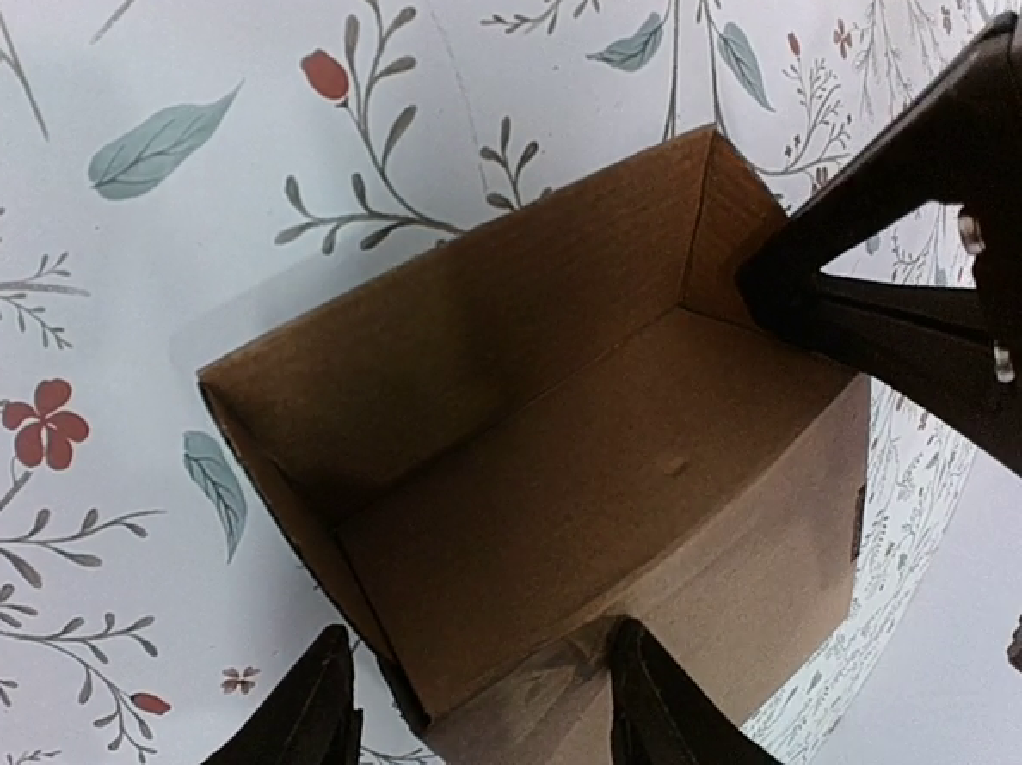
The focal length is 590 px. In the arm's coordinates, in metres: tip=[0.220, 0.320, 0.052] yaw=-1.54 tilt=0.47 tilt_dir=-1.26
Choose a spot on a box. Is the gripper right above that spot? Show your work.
Box: pixel (534, 437)
Going straight down, the gripper lands at: (480, 651)
Gap right in the image: about 0.028 m
Gap up in the image: about 0.024 m
Image right, in the arm's axes = (cos(yaw), sin(yaw)) = (cos(-1.54), sin(-1.54)) = (0.031, -1.000)
Image up, in the arm's axes = (-sin(yaw), cos(yaw)) = (1.000, 0.031)
Move = gap right * image right + gap up * image up = 0.028 * (0.031, -1.000) + 0.024 * (1.000, 0.031) = (0.025, -0.027) m
Goal = tip + move = (0.220, 0.320) + (0.025, -0.027) = (0.245, 0.293) m
Distance to move = sqrt(0.025^2 + (-0.027)^2) = 0.037 m
Lined up (within 0.02 m)? 0.037 >= 0.02, so no
